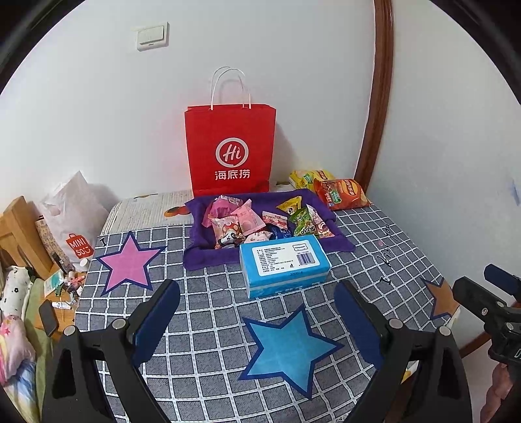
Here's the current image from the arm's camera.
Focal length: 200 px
Which is physically smaller: the blue box at pixel (285, 265), or the red paper bag at pixel (228, 138)? The blue box.
With respect to the camera, is the blue star at pixel (290, 350) moved farther or closer when it's brought to the red paper bag at pixel (228, 138)? Farther.
Relative to the purple cloth at pixel (201, 254), tell me if the blue star at pixel (290, 350) is right or left in the image. Right.
Which way across the photo must the blue box at pixel (285, 265) be dragged so that it reaches the pink star at pixel (127, 265)? Answer right or left. Left.
Horizontal direction for moving the pink star at pixel (127, 265) to the red paper bag at pixel (228, 138)? (left/right) Right.
Should the pink star at pixel (127, 265) go down or up in the frame in order to reach the blue star at pixel (290, 350)? Down.
